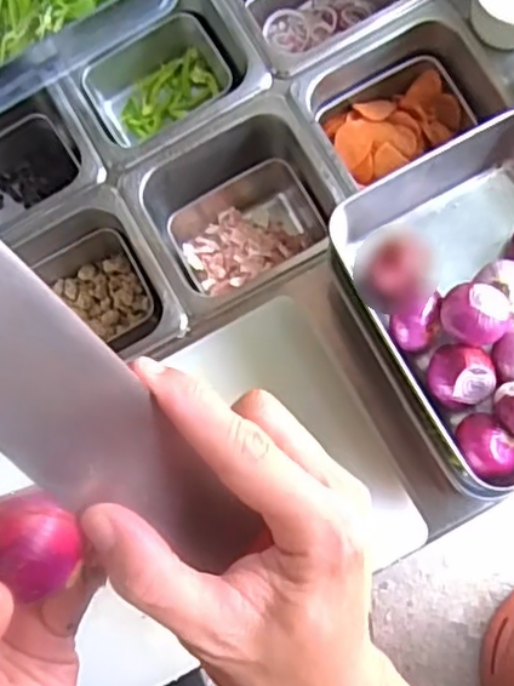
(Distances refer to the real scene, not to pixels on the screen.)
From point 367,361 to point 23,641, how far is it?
41.0 cm

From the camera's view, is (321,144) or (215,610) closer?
(215,610)

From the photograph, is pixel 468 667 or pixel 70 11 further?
pixel 468 667

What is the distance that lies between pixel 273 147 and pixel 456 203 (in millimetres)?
201

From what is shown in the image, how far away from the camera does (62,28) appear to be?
0.731m

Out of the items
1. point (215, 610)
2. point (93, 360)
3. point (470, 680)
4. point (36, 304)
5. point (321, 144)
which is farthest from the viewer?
point (470, 680)

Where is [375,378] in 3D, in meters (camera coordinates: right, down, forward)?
(0.102, 0.032, 0.637)

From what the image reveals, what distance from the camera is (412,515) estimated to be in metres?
0.590

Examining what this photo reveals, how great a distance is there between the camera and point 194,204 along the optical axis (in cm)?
76.4

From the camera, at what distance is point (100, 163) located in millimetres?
711

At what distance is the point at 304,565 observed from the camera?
0.251m

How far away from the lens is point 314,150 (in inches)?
27.39

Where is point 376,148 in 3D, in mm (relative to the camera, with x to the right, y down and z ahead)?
(114, -183, 732)

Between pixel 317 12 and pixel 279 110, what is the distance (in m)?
0.184

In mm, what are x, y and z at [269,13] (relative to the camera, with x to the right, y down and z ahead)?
(13, -345, 826)

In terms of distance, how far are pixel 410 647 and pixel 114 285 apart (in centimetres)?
93.1

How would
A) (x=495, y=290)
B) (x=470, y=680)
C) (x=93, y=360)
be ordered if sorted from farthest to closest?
1. (x=470, y=680)
2. (x=495, y=290)
3. (x=93, y=360)

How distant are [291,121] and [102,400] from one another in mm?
525

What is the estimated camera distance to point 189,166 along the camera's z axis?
71.0 cm

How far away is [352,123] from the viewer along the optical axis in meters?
0.746

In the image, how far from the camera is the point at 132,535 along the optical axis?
238 millimetres

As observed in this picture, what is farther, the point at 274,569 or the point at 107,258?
the point at 107,258

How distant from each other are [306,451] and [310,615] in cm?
6.1
